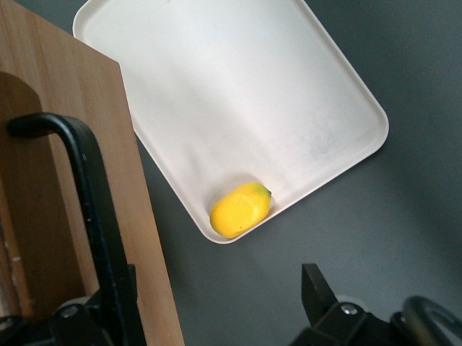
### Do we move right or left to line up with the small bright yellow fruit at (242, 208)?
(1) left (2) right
2

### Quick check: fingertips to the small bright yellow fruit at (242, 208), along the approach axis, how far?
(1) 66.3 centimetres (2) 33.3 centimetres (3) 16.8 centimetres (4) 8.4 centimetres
3

